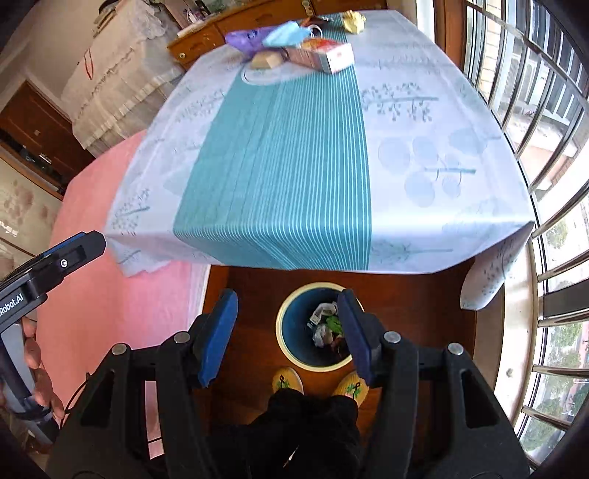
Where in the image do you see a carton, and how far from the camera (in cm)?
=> (324, 55), 24 cm
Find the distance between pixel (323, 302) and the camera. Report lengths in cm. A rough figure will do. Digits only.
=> 69
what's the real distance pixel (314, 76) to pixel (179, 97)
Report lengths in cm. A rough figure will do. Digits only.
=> 35
